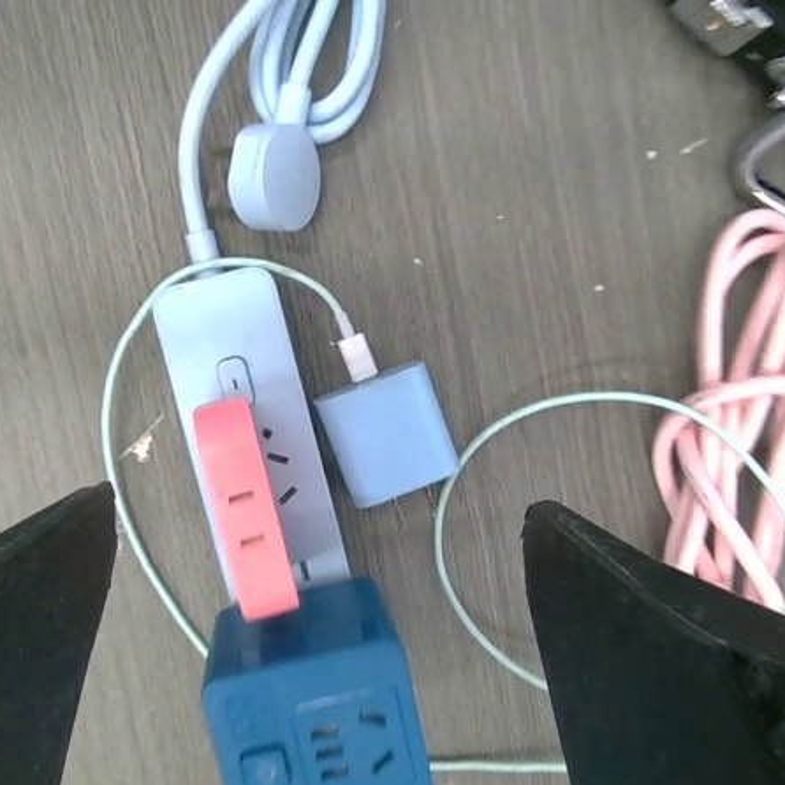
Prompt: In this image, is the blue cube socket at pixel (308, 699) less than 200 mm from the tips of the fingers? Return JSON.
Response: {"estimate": true}

